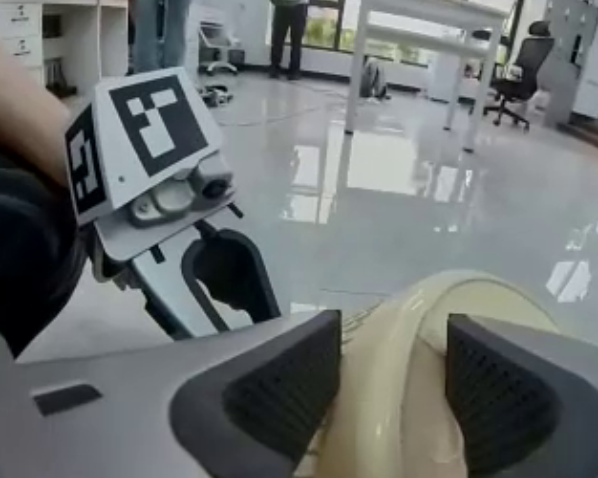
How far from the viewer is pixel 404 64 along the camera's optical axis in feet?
10.690

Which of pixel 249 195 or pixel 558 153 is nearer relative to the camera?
pixel 249 195

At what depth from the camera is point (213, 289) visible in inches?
9.26

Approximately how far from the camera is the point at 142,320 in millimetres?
504

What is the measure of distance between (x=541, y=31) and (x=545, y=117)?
1.339m

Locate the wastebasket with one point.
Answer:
[384, 461]

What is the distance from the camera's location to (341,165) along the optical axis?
1.102 m

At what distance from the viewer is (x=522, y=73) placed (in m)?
1.921

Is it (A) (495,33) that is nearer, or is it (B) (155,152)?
(B) (155,152)

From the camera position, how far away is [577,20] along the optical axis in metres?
1.790

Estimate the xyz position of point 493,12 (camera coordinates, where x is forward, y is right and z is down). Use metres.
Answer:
(0.876, 0.865, -1.075)

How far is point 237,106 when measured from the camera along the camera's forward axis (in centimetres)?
186.7

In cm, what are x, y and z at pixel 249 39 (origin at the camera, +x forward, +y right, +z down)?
(347.2, -84.0, -263.1)

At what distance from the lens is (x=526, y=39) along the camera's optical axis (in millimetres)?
1889

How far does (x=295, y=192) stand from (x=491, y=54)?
1.229 metres

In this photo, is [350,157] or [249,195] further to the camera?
[350,157]

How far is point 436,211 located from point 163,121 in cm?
82.9

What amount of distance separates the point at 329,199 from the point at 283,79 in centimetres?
294.2
